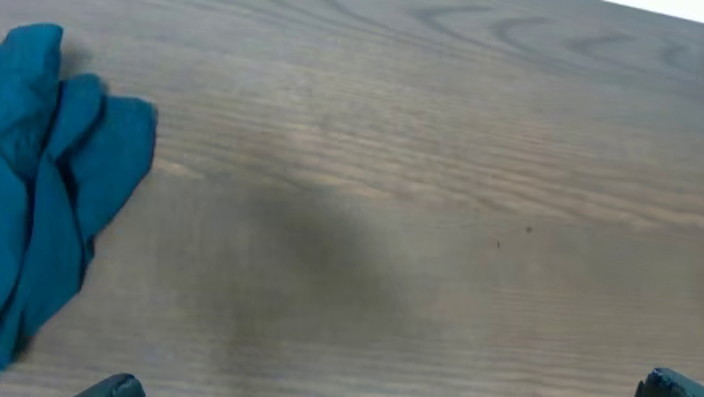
### farther from camera: the surface at (532, 133) or the surface at (128, 215)?
the surface at (532, 133)

### Is it the surface at (602, 16) or the surface at (221, 44) that's closer to the camera?
the surface at (221, 44)

### Find the depth of the surface at (637, 335). [centimeters]
43.4 centimeters

### What distance separates the surface at (36, 335) from the surface at (532, 133) (centimeters)?
46.3 centimeters

